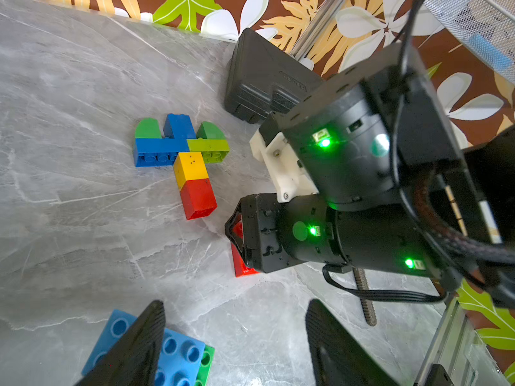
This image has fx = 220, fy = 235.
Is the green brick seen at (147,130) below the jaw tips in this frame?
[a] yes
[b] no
b
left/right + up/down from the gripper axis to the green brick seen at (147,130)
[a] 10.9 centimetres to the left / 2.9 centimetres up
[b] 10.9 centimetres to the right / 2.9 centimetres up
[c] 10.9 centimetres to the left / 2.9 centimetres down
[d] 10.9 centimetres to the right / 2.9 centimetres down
a
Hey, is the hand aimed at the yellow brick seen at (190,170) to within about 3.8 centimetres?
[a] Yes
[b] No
b
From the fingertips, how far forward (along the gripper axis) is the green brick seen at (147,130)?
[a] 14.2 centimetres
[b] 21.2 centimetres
b
